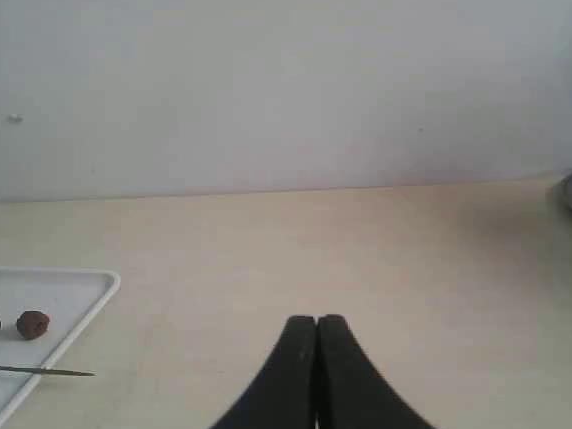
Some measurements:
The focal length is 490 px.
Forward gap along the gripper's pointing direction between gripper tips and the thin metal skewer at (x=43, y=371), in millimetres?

232

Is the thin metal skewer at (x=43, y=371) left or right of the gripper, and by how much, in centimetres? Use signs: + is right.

-21.4

